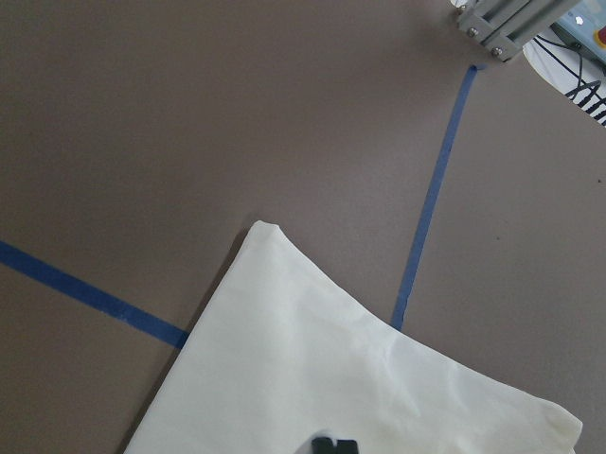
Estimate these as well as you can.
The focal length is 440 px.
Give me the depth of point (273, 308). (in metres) 0.279
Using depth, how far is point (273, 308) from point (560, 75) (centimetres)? 61.7
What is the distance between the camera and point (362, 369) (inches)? 11.4
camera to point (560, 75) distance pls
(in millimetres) 654
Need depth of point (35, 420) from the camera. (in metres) 0.217
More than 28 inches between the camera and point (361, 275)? nope
